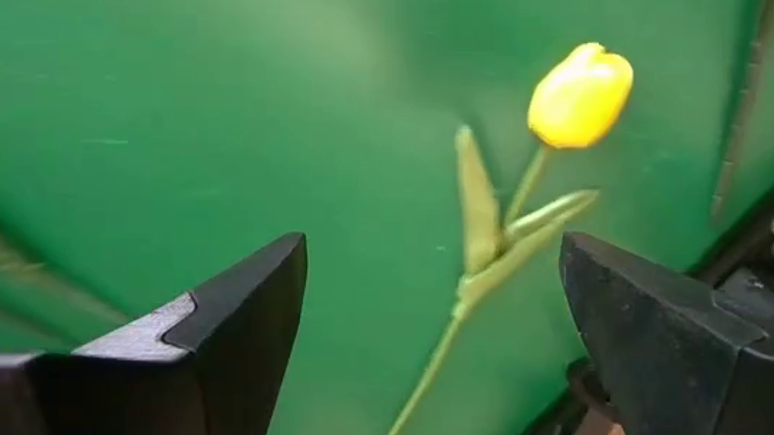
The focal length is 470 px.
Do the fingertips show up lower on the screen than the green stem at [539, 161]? Yes.
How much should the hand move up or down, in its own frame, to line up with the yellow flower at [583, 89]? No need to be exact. Move the gripper 2 centimetres up.
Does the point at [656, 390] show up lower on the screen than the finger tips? Yes.
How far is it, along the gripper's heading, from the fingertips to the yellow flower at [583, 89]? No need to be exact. Close to 10 centimetres.
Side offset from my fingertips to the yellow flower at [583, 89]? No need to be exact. It's 7 centimetres to the right.
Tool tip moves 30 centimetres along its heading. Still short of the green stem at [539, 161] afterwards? no
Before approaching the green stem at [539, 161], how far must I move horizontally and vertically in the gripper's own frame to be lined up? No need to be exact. It's 6 centimetres to the right and 2 centimetres down.
